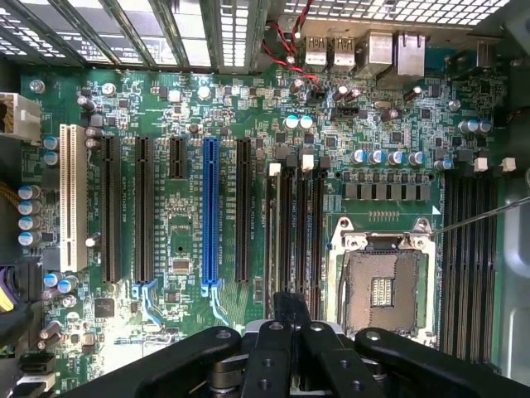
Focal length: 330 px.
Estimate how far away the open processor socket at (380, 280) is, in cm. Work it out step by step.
Real size ≈ 7.8 cm
Endpoints: (327, 279), (435, 282)
Apparent size = √((435 − 327)² + (282 − 279)²) = 108 px
Distance from the camera = focal length × real size ÷ apparent size = 330 × 7.8 ÷ 108 = 23.8 cm
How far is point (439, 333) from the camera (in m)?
0.228
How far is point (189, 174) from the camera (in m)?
0.208
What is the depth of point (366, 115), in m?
0.217
